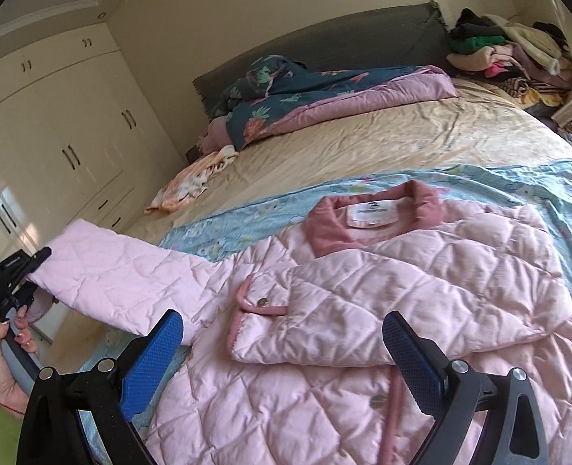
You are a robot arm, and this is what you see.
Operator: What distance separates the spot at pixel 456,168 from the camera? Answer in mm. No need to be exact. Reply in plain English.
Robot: About 437 mm from the camera.
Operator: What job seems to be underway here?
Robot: Someone seems to be folding or laying out a jacket on the bed using grippers.
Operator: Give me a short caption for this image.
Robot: Pink jacket spread out on a bed
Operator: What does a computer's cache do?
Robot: It keeps frequently used data in fast storage so it can be reached more quickly.
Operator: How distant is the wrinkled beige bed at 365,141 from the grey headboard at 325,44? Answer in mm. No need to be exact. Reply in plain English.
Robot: Somewhere around 1313 mm.
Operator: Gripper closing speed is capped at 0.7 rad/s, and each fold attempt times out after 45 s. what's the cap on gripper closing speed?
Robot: 0.7 rad/s
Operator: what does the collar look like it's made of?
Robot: It looks like a ribbed fabric, probably corduroy.
